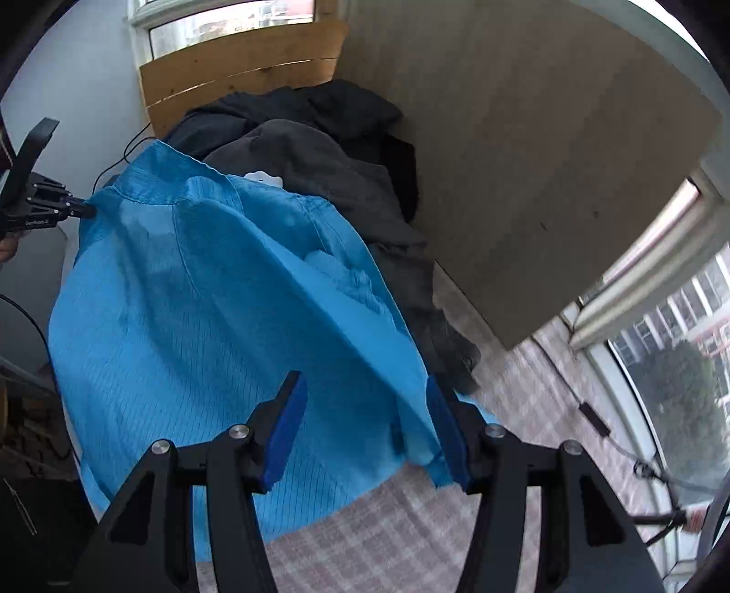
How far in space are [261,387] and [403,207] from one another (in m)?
0.29

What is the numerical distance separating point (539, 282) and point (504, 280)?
0.04 meters

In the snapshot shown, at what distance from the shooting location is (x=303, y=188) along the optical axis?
258mm

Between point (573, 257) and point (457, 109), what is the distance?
0.680ft

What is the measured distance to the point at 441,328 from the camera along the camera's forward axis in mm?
301

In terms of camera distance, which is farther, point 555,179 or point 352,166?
point 352,166

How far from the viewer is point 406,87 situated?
0.29 m

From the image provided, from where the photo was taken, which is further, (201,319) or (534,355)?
(534,355)

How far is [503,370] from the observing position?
0.34 meters

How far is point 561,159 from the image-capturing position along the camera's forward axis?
19.2 centimetres

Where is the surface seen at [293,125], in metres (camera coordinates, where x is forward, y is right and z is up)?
(0.257, -0.082, 0.197)

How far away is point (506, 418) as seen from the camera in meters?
0.31

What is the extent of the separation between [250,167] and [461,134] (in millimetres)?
237

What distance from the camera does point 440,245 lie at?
35.8 centimetres

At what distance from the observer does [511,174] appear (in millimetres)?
242

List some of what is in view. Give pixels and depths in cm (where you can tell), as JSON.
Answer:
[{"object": "tall panel", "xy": [525, 160], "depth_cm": 22.3}, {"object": "blue garment", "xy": [205, 329]}]

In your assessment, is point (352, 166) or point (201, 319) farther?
point (352, 166)

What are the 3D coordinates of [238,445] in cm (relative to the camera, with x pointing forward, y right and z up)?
(7.0, -3.9, -4.3)
